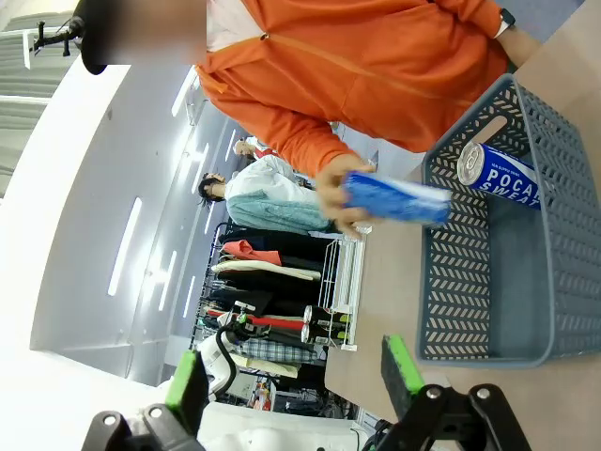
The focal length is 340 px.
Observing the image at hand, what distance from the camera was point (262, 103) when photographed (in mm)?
660

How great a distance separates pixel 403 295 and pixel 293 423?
92.7 cm

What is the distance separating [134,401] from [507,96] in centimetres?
169.8

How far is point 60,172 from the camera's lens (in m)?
1.908

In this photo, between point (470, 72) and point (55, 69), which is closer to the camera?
point (470, 72)

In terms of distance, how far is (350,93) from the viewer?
1.900ft

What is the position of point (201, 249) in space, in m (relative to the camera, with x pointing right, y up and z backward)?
(-1.542, -0.266, -5.108)

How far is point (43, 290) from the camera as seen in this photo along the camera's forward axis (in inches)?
72.47

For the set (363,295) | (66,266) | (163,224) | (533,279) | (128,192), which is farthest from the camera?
(163,224)

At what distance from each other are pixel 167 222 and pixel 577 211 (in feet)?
13.147

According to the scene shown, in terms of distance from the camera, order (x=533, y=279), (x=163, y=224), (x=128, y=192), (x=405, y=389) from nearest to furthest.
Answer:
(x=405, y=389) < (x=533, y=279) < (x=128, y=192) < (x=163, y=224)

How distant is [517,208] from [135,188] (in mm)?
3266

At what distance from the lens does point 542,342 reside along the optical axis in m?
0.328

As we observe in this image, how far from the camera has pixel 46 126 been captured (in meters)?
1.710

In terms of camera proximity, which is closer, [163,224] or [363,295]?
[363,295]

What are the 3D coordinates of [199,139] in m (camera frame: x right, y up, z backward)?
(-1.390, 1.267, -4.400)

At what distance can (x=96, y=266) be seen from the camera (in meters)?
2.516

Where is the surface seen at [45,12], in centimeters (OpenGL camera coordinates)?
(-261.6, 224.6, -220.1)

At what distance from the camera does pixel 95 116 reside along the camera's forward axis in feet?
7.082

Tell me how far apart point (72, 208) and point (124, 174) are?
0.764 m

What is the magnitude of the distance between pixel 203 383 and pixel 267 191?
1.935m

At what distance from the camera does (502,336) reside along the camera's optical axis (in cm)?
40.3

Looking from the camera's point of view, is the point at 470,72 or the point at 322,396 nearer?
the point at 470,72
